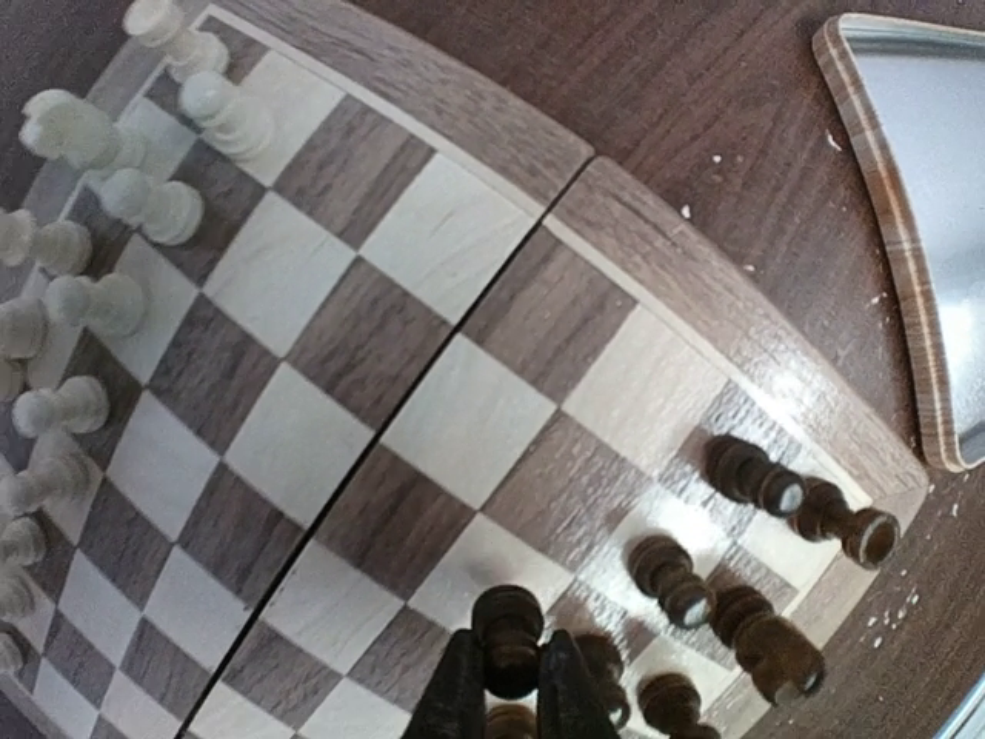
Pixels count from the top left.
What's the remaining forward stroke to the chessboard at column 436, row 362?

4.4 centimeters

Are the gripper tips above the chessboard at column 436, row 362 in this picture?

no

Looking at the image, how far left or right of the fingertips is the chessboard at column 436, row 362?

left 1.7 centimeters

